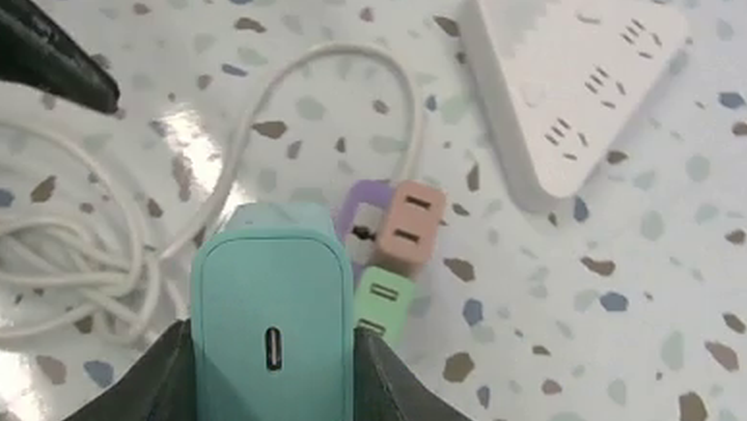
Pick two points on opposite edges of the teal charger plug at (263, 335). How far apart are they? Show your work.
Physical span ≈ 2.7 cm
Edges: (193, 335), (352, 335)
Span in pixels = 352 - 193 = 159 px
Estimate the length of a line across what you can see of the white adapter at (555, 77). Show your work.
Physical span ≈ 11.5 cm
Edges: (461, 9), (624, 127)
Span in pixels = √((624 - 461)² + (127 - 9)²) = 201 px
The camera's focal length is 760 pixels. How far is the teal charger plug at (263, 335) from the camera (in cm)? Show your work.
Depth = focal length · physical span / span in pixels = 760 · 2.7 / 159 = 12.9 cm
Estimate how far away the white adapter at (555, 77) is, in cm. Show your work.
Depth = focal length · physical span / span in pixels = 760 · 11.5 / 201 = 43.5 cm
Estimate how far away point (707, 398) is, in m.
0.41
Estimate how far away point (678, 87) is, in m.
0.47
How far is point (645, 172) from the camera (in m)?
0.45
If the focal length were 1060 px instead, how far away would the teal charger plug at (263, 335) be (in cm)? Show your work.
Depth = focal length · physical span / span in pixels = 1060 · 2.7 / 159 = 18.0 cm
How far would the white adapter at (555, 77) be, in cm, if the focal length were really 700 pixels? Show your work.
Depth = focal length · physical span / span in pixels = 700 · 11.5 / 201 = 40.0 cm
